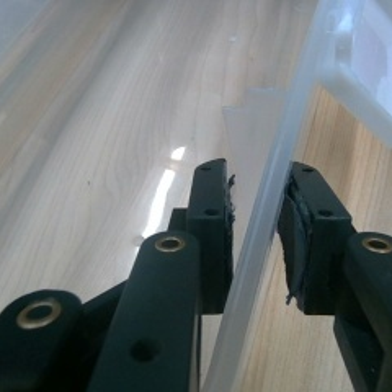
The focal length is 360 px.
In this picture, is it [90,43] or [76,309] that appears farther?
[90,43]

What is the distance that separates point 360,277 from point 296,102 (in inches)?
2.25

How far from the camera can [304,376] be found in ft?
0.47

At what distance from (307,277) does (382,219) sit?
0.363 ft

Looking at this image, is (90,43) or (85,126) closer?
(85,126)

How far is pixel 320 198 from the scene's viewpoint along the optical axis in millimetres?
85

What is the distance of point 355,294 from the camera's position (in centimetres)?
7.1

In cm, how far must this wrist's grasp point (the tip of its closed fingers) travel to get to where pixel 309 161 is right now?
9.6

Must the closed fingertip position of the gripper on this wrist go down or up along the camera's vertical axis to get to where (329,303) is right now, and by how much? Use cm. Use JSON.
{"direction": "down", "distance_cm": 2.3}

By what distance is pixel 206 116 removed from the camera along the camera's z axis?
223mm

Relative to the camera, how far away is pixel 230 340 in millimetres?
80

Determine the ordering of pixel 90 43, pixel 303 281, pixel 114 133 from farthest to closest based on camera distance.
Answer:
pixel 90 43, pixel 114 133, pixel 303 281

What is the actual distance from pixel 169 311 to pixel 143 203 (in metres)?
0.14

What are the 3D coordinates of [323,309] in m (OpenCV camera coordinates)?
(0.031, 0.027, 0.082)

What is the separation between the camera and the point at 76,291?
183 mm

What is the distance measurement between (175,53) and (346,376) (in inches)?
8.94

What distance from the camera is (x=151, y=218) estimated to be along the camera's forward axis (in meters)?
0.20

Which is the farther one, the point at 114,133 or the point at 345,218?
the point at 114,133

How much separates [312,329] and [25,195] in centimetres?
17.7

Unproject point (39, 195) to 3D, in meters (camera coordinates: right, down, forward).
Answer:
(-0.091, 0.000, 0.218)

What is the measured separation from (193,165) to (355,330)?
0.480 ft

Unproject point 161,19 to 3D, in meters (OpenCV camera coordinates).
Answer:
(-0.027, -0.140, 0.282)

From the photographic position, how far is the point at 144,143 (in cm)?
22.2

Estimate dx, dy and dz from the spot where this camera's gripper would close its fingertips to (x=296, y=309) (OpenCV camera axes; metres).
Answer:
(0.025, 0.049, 0.046)

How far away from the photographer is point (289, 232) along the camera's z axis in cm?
9.1

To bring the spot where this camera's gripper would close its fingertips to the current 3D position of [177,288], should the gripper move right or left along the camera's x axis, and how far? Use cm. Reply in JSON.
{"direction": "left", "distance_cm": 2.3}

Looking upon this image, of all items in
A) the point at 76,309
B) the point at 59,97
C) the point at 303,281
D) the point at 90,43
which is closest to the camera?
the point at 76,309
